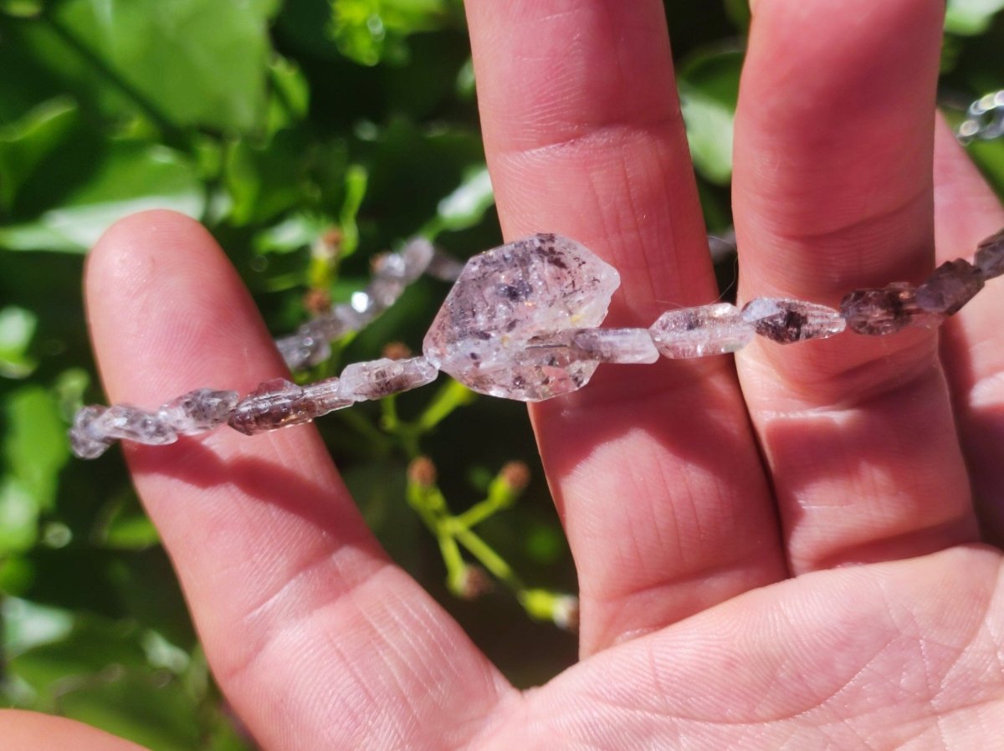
### Where along the depth axis is the quartz crystal @ 520,316, counting from the camera? A rough figure will do. Say it as you would aloud.
Fourteen centimetres

### Let me know the depth of pixel 337,529. A rough figure will do. Say it as you would aloud.
Fifteen centimetres

### Checking: how far is pixel 190,482 from my camera right now? A rough figure will do. Say it as you would aloud.
Fifteen centimetres

### What's the 3D distance the quartz crystal @ 520,316 to pixel 190,482? A rough figure will do. Say it as you would aloud.
Four centimetres

